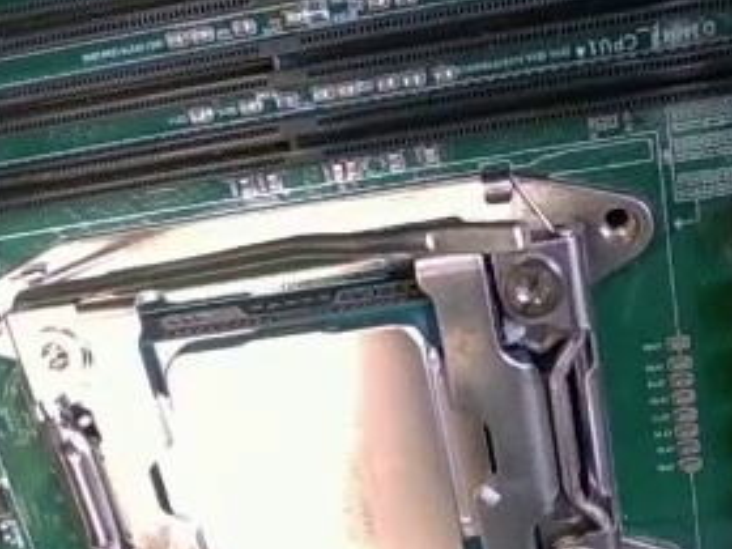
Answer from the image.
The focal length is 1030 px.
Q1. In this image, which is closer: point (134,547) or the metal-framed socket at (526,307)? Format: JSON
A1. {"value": "metal-framed socket at (526,307)"}

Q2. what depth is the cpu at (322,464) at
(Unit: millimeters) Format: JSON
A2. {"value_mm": 150}

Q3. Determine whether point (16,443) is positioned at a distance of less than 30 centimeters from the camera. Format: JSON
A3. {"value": true}

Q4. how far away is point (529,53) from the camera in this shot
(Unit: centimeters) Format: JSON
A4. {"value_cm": 13.5}

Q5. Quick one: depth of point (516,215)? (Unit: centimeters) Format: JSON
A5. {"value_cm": 14.0}

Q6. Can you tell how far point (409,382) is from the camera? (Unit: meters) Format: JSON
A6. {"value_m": 0.144}

